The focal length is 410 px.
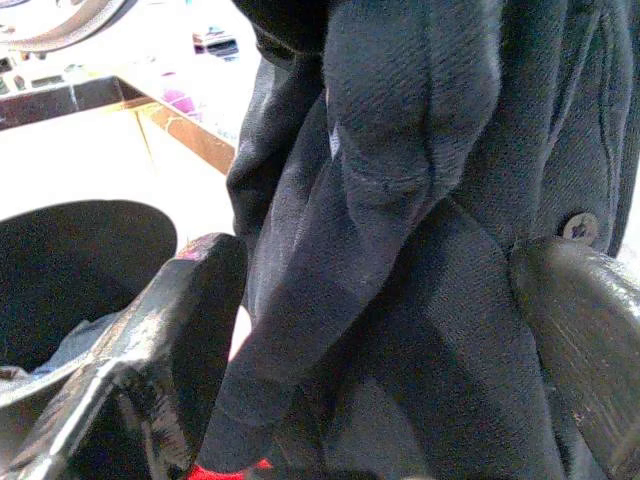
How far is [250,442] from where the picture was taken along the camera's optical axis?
125 millimetres

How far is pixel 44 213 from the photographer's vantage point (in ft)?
1.552

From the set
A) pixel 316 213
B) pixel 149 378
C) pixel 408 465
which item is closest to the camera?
pixel 149 378

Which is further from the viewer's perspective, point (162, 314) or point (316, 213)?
point (316, 213)

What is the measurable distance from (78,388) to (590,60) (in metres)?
0.122

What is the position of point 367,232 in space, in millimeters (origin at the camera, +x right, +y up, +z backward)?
(10, 1, -81)

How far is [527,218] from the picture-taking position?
0.095m

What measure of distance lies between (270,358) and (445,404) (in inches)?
1.86

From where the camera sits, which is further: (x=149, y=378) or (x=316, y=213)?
(x=316, y=213)

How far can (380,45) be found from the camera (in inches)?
2.47

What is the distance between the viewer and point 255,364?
108 mm

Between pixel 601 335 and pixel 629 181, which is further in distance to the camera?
pixel 629 181

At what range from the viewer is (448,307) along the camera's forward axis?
0.099 meters

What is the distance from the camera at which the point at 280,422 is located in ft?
0.416

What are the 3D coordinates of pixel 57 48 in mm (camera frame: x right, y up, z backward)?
(-233, 166, -352)

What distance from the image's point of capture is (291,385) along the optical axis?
11.6 centimetres

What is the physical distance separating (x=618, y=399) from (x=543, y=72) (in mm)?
65

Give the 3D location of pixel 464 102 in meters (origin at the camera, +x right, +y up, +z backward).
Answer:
(0.023, 0.021, -0.064)

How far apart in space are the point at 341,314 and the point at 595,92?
8.2 centimetres

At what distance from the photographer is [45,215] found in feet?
1.555

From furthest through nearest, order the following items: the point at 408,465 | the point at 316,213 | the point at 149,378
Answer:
the point at 408,465 > the point at 316,213 > the point at 149,378

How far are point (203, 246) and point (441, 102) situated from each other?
0.180 feet

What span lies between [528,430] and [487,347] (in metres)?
0.023
